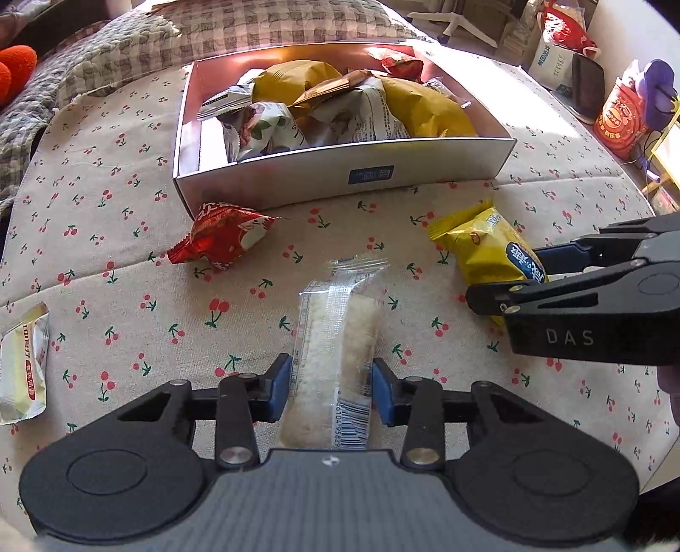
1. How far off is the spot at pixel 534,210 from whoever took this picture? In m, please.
Maybe 0.228 m.
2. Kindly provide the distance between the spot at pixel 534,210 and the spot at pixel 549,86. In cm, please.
Roughly 167.1 cm in a straight line.
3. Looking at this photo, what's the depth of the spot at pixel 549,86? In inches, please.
That's 43.6 in.
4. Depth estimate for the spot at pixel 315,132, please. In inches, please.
It's 8.4 in away.
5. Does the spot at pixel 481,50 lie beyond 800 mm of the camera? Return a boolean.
true
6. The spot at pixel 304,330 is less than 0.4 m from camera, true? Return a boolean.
true
